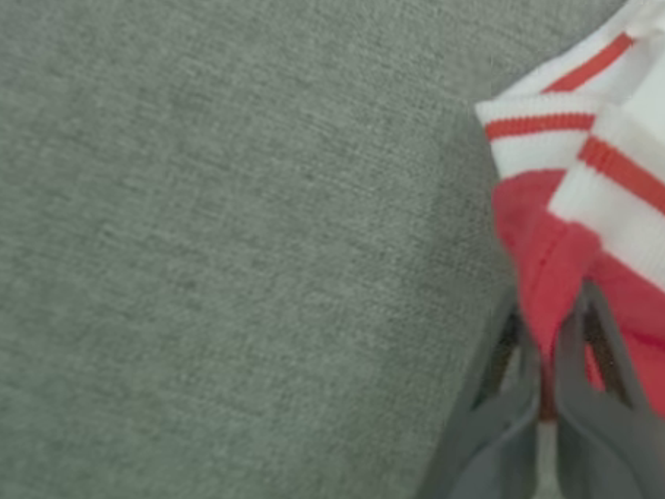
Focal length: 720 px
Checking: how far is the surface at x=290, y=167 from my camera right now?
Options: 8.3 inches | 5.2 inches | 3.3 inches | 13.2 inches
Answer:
5.2 inches
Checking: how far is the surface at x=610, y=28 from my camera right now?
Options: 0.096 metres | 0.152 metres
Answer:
0.152 metres
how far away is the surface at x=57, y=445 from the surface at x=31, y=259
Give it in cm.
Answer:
2.8 centimetres
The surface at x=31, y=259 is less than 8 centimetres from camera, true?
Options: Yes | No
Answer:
No
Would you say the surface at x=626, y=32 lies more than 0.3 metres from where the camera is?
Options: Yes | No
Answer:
No
